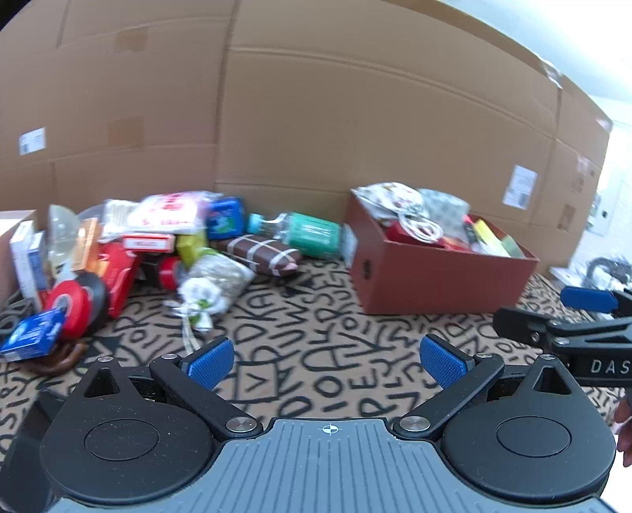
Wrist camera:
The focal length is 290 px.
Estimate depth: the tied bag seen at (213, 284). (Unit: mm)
323mm

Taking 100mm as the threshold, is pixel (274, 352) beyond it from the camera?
yes

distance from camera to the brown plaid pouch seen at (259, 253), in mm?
401mm

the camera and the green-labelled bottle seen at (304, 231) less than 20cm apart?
no

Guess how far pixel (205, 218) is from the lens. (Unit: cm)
37.4cm

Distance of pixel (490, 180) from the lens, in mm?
510mm

